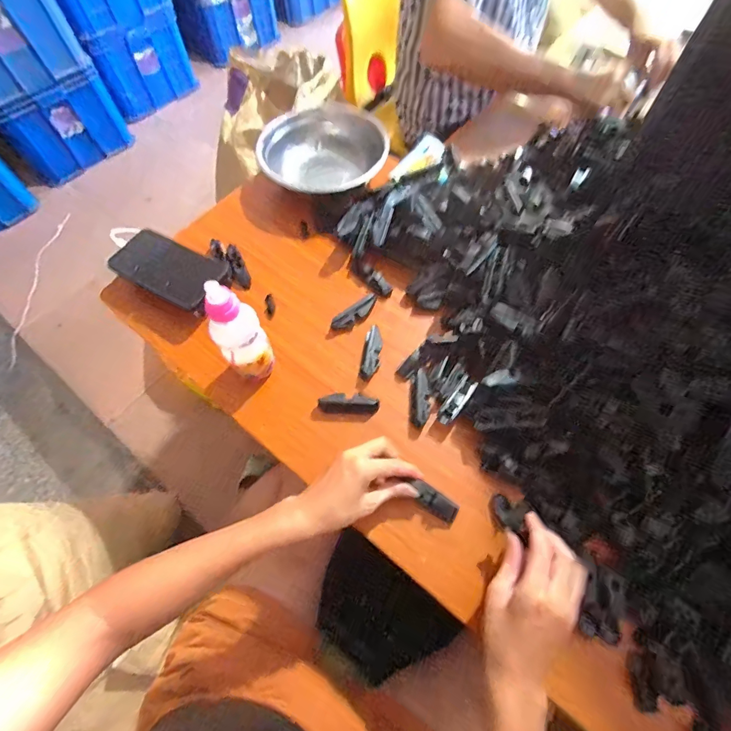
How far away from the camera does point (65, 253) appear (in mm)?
1508

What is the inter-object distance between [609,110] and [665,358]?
0.522 m

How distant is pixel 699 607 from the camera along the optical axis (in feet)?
1.137

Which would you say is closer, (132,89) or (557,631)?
(557,631)

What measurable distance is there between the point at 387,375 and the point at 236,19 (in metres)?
2.473

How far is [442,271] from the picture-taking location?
531mm

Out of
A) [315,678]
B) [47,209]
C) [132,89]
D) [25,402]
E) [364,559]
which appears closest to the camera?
[315,678]

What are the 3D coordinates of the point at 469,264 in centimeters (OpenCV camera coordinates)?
(12.7, -12.4, 47.8)

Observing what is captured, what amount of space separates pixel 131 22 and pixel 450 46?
1827mm

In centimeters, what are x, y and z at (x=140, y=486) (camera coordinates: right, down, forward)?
(-62.2, 33.5, 108.4)

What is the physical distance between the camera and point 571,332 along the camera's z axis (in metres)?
0.430

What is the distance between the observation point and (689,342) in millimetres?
383

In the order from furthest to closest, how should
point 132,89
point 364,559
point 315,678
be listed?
point 132,89
point 364,559
point 315,678

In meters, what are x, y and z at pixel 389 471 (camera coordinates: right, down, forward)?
(0.025, 0.110, 0.405)

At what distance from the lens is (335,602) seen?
0.629m

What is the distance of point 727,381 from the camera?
36.3 cm

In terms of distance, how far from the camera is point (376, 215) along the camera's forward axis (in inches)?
22.11

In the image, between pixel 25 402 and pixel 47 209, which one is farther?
pixel 47 209

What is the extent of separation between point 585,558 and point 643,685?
0.344 ft

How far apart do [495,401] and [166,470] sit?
0.927m

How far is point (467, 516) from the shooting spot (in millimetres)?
416

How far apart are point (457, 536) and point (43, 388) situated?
146.8 centimetres

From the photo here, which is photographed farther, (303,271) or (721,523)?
(303,271)
